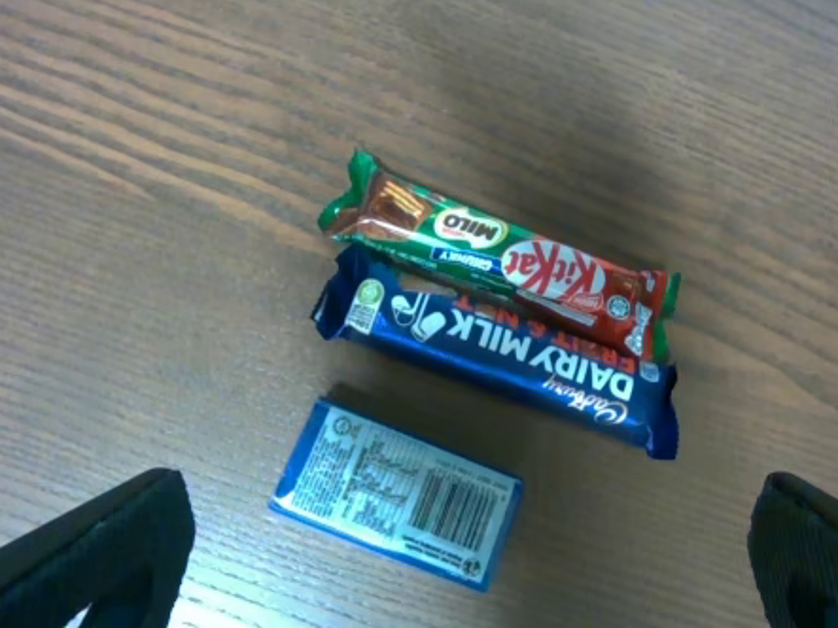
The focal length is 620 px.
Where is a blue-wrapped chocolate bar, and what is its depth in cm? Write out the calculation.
Location: (388, 309)
Edges: (325, 285), (673, 412)
Apparent span = sqrt((673 - 325)^2 + (412 - 285)^2) = 370 px
Actual span ≈ 13.7 cm
Depth = focal length * actual span / apparent span = 620 * 13.7 / 370 = 23.0 cm
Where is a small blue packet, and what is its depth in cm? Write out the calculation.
Location: (375, 487)
Edges: (294, 453), (504, 538)
Apparent span = sqrt((504 - 294)^2 + (538 - 453)^2) = 227 px
Actual span ≈ 7.4 cm
Depth = focal length * actual span / apparent span = 620 * 7.4 / 227 = 20.2 cm
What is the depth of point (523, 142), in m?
0.27
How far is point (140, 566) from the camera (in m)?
0.08
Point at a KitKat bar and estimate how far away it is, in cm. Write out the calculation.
Location: (610, 303)
Edges: (345, 194), (666, 319)
Apparent span = sqrt((666 - 345)^2 + (319 - 194)^2) = 344 px
Actual span ≈ 13.3 cm
Depth = focal length * actual span / apparent span = 620 * 13.3 / 344 = 24.0 cm
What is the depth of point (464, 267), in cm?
23.0
